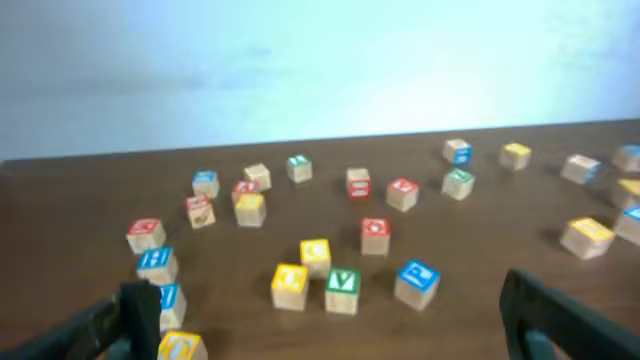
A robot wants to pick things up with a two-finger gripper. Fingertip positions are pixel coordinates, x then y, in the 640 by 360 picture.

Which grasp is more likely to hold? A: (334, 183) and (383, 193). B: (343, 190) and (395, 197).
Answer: A

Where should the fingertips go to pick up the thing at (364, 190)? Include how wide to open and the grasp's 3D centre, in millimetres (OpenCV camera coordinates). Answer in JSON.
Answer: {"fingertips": [[339, 188], [375, 187]], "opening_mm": 53, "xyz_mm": [55, 11, 484]}

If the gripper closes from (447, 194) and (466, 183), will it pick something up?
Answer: Yes

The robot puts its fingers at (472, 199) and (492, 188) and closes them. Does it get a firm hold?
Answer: No

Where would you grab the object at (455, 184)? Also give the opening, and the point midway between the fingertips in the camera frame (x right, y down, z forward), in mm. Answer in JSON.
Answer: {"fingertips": [[440, 176], [474, 203]], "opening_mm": 74, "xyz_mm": [198, 13, 473]}

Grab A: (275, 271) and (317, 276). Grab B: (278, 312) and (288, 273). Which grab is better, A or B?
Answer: B

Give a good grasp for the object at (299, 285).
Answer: [[267, 289], [317, 296]]

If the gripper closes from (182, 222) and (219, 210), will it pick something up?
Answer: Yes

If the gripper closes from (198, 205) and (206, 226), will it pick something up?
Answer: Yes

